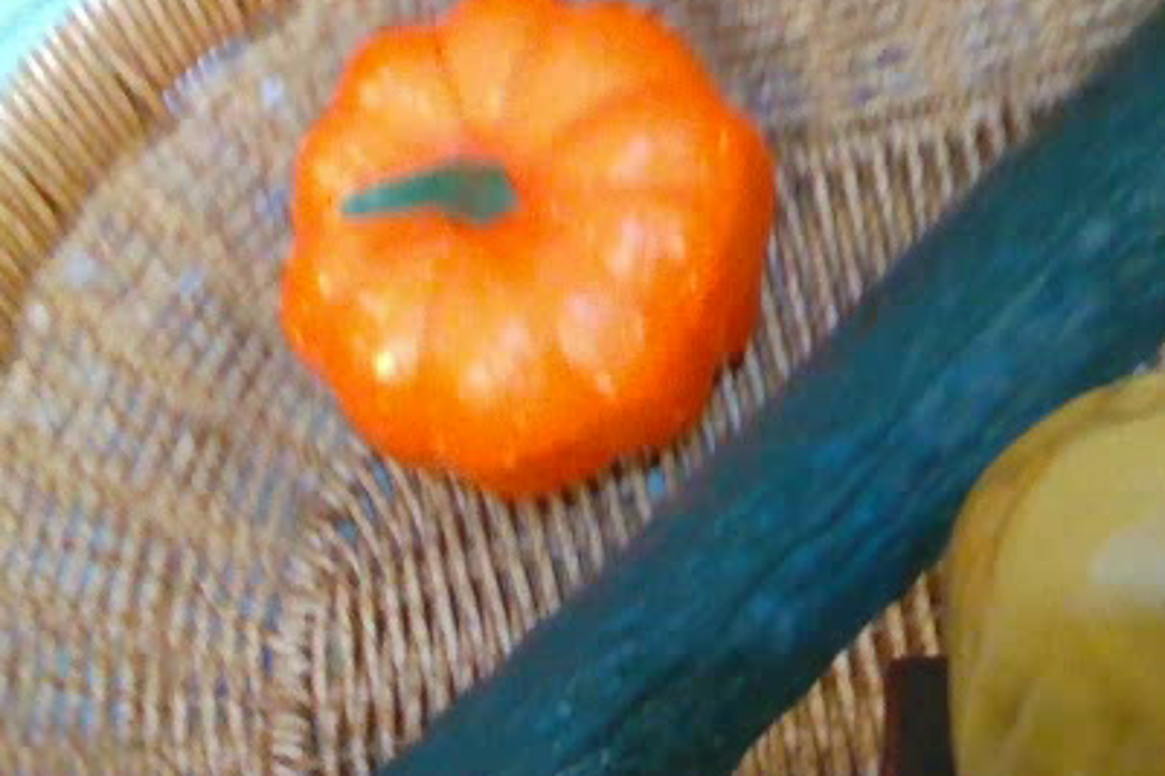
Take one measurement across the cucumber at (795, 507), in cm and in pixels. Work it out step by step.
True span ~ 3.3 cm
Edges: (732, 442), (888, 602)
Span in the image = sqrt((888 - 732)**2 + (602 - 442)**2) = 223 px
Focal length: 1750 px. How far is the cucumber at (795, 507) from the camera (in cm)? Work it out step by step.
Distance = focal length * true span / span in the image = 1750 * 3.3 / 223 = 25.9 cm
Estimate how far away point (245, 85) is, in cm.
30.7
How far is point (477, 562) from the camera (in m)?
0.315
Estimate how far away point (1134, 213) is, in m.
0.263
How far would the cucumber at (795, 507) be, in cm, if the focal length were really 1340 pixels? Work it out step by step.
Distance = focal length * true span / span in the image = 1340 * 3.3 / 223 = 19.8 cm
